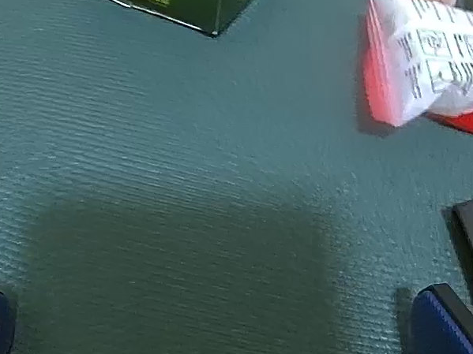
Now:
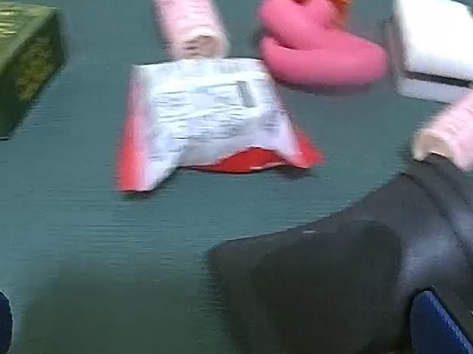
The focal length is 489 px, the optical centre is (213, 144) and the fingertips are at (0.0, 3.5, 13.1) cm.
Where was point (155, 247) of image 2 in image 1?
[393, 189]
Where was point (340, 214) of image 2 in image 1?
out of view
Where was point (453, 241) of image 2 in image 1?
out of view
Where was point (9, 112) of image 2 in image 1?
[226, 7]
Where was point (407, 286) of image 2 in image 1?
out of view
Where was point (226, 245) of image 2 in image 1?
out of view
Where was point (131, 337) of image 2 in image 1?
[367, 281]
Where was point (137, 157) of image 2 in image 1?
[386, 89]
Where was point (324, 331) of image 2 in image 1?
out of view
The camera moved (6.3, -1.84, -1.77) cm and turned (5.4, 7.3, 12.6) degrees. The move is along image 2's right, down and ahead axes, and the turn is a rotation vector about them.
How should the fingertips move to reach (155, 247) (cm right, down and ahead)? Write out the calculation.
Same point in image 1: (393, 189)
Lens distortion: small
Without the rotation = (393, 189) rotated by (-5.4, -7.3, -12.6) degrees = (337, 200)
Parallax in x = 337 − 155 = 182 px
Pixels from centre = 337 − 213 = 124 px
Depth = (focal length × move right − pixels from centre × move ahead) ÷ parallax = (489 × 6.3 − 124 × (-1.77)) ÷ 182 = (3080.7 − (-219.48)) ÷ 182 = 3300.18 ÷ 182 = 18.1 cm
Right of the camera = (x − centre x) × depth ÷ focal length = (155 − 213) × 18.1 ÷ 489 = -2.1 cm
Down from the camera = (y − centre y) × depth ÷ focal length = (247 − 144) × 18.1 ÷ 489 = 3.8 cm
Offset = (right, down, depth) − fingertips = (-2.1, 3.8, 18.1) − (0.0, 3.5, 13.1) = (-2.1, 0.3, 5.0) cm
Would the fingertips close on that exact spot? no
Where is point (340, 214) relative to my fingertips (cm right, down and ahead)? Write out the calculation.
Same point in image 1: out of view, so can't triangulate
Depth ≈ 13.7 cm
Right of the camera = (x − centre x) × depth ÷ focal length = (340 − 213) × 13.7 ÷ 489 = 3.6 cm
Down from the camera = (y − centre y) × depth ÷ focal length = (214 − 144) × 13.7 ÷ 489 = 2.0 cm
Offset = (right, down, depth) − fingertips = (3.6, 2.0, 13.7) − (0.0, 3.5, 13.1) = (3.6, -1.5, 0.6) cm
Would the fingertips close on that exact spot? maybe
